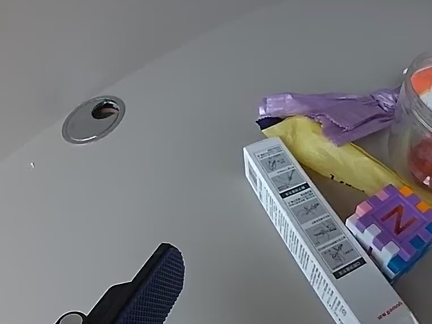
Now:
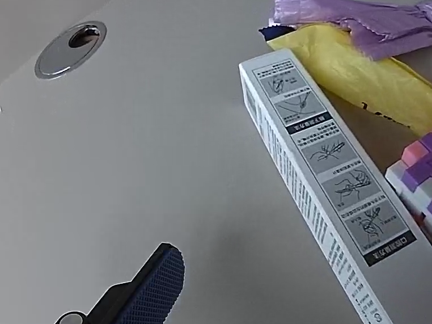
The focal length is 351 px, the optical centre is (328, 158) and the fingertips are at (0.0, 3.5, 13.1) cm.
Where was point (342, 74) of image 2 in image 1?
[316, 155]
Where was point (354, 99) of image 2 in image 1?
[325, 172]
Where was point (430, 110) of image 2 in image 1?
[376, 179]
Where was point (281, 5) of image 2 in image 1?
[271, 103]
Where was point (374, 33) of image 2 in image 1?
[338, 126]
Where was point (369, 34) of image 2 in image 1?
[334, 126]
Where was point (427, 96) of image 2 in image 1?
[374, 170]
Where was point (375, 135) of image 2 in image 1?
[339, 197]
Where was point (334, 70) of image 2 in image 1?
[310, 152]
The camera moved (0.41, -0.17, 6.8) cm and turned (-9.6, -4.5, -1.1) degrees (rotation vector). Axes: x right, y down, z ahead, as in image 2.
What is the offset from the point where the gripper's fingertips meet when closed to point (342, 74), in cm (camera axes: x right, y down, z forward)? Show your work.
In image 1: (316, 155)
Lens distortion: small
Without the rotation = (316, 155) rotated by (9.6, 4.5, 1.1) degrees = (344, 96)
Disparity in y = 96 - 74 = 22 px
Pixels from centre = 96 - 158 = -62 px
Depth = (focal length * move down - pixels from centre * move ahead) / disparity = (351 * (-0.17) - (-62) * 6.8) / 22 = (-59.67 - (-421.6)) / 22 = 361.93 / 22 = 16.5 cm
Right of the camera = (x - centre x) * depth / focal length = (342 - 328) * 16.5 / 351 = 0.7 cm
Down from the camera = (y - centre y) * depth / focal length = (74 - 158) * 16.5 / 351 = -3.9 cm
Offset = (right, down, depth) - fingertips = (0.7, -3.9, 16.5) - (0.0, 3.5, 13.1) = (0.7, -7.4, 3.4) cm
If I closed now, would that point be between the fingertips? no
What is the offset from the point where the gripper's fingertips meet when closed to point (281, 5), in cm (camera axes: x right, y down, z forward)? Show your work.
In image 1: (271, 103)
Lens distortion: too large to triangulate
Depth ≈ 16.2 cm
Right of the camera ≈ -2.3 cm
Down from the camera ≈ -7.6 cm
Offset = (right, down, depth) - fingertips = (-2.3, -7.6, 16.2) - (0.0, 3.5, 13.1) = (-2.3, -11.1, 3.1) cm
If I closed now, would that point be between the fingertips? no
